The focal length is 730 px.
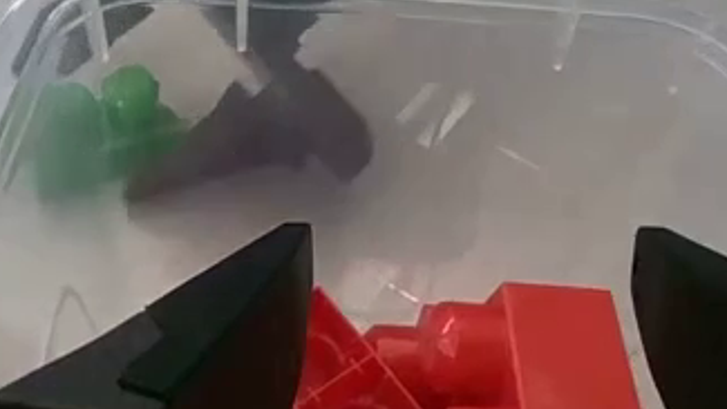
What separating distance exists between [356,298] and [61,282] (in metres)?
0.12

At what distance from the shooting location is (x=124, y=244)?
0.30m

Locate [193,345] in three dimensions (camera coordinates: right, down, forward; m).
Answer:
(-0.016, 0.013, 0.070)

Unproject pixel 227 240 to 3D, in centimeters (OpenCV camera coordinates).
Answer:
(-5.8, 1.5, 31.3)

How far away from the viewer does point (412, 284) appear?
31.0 centimetres

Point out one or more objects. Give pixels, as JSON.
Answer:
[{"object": "red blocks", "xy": [488, 394]}]

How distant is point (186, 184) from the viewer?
32.2 cm

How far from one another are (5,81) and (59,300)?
136 millimetres

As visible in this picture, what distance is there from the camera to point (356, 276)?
12.18 inches

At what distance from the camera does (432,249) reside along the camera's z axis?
0.32m

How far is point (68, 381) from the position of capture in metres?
0.06

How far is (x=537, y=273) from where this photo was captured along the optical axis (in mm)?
321

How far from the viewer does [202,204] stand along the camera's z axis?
1.053 ft
